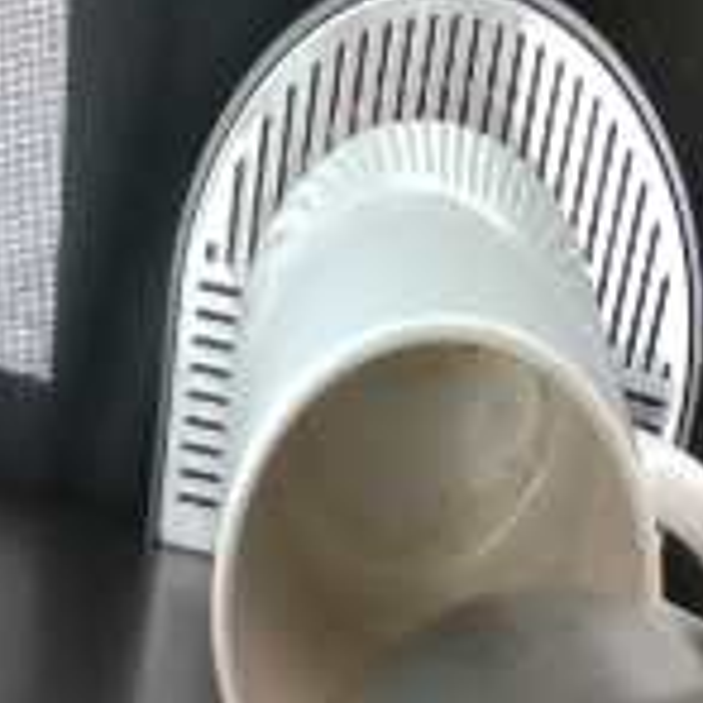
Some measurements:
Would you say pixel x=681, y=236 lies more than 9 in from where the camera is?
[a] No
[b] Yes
[b]
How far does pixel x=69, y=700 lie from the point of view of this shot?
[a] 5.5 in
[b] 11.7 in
[b]
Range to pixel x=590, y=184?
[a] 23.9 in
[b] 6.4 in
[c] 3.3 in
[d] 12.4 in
[d]
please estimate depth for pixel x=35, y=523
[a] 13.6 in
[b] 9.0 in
[a]
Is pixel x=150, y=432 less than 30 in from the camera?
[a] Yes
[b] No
[a]
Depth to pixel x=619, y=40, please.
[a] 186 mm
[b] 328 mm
[b]
